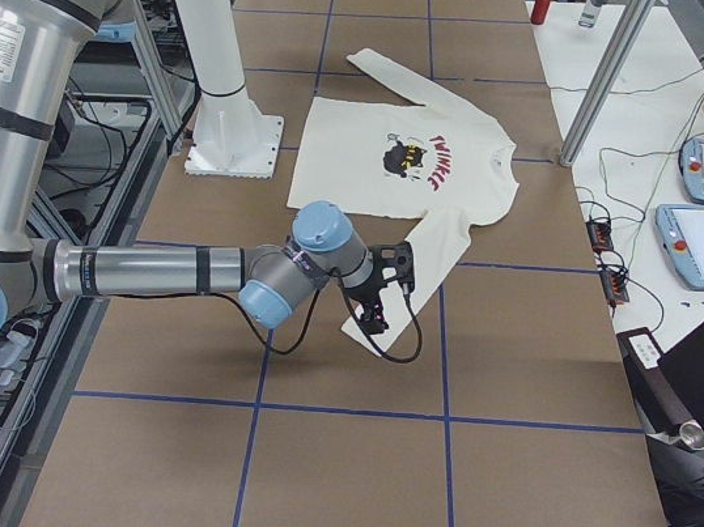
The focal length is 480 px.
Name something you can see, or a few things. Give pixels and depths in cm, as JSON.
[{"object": "black monitor stand", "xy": [702, 412], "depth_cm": 94.5}]
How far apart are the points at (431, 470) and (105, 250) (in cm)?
71.4
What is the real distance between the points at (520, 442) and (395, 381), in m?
0.278
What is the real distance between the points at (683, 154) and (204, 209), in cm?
154.9
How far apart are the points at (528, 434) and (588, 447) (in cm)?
11.9
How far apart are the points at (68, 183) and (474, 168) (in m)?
2.042
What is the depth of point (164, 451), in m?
0.969
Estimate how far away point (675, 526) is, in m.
0.971
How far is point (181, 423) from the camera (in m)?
1.003
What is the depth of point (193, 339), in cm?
111.2
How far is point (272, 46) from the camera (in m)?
1.799
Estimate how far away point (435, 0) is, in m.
2.042
